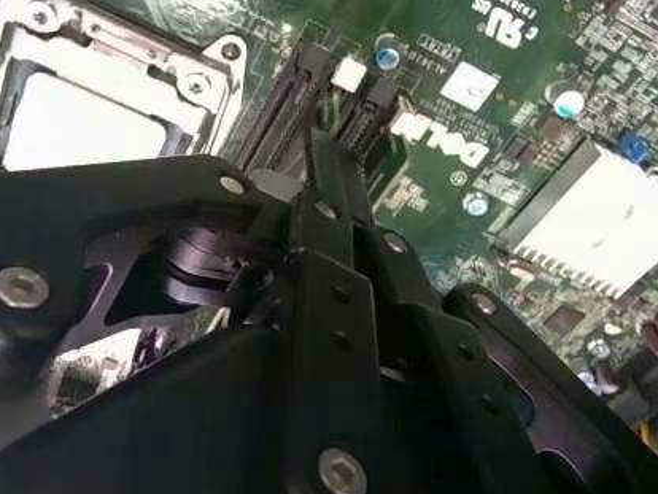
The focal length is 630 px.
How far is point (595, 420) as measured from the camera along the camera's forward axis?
10.8 centimetres

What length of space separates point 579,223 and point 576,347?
0.070 meters

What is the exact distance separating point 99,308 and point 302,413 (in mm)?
42

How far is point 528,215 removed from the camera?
20.9 cm

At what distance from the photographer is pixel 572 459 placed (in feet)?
0.349

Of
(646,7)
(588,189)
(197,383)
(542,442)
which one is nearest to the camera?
(197,383)

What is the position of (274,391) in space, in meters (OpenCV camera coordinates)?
(-0.007, 0.018, 0.079)

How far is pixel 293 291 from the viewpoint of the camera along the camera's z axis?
0.312 ft

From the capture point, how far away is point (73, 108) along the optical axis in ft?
0.580

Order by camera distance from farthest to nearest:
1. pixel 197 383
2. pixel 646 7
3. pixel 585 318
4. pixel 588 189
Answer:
pixel 585 318, pixel 588 189, pixel 646 7, pixel 197 383

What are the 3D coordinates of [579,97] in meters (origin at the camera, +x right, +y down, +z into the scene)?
(0.070, -0.042, 0.179)

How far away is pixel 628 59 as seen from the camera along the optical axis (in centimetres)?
18.1

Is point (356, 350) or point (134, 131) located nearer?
point (356, 350)

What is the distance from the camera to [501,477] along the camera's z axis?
78mm

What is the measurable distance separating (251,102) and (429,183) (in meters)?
0.063

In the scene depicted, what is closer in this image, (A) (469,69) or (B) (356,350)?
(B) (356,350)

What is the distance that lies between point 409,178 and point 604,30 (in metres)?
0.069

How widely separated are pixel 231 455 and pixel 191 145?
133mm

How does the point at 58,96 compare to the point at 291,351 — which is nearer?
the point at 291,351

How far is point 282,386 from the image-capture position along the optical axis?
0.254ft

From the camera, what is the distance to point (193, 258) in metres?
0.113

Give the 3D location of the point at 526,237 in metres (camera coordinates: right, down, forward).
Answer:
(0.063, -0.003, 0.209)
